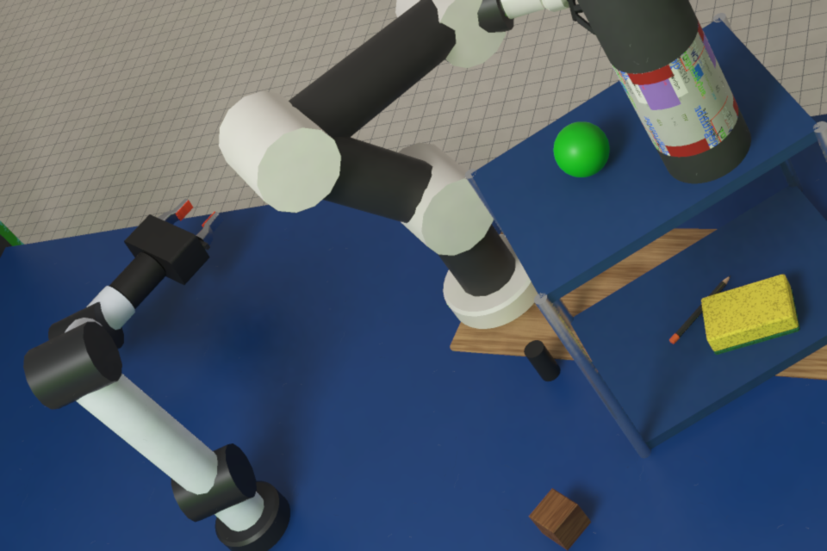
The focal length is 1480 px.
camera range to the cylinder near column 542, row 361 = 174 cm
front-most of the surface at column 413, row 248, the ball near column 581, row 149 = the ball near column 581, row 149
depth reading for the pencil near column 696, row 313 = 170 cm
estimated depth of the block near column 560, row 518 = 159 cm
